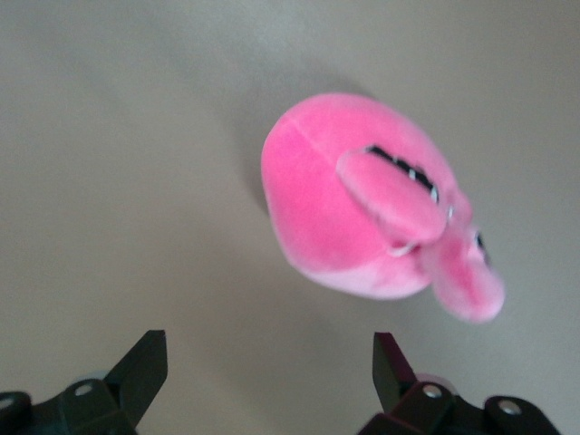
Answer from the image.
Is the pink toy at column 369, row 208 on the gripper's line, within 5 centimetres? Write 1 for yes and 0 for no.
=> 0
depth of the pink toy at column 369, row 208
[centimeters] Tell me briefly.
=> Somewhere near 16.8 centimetres.
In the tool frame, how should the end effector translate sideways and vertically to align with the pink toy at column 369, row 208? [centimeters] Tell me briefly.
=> You'd move 4.7 centimetres to the right and 6.8 centimetres up.
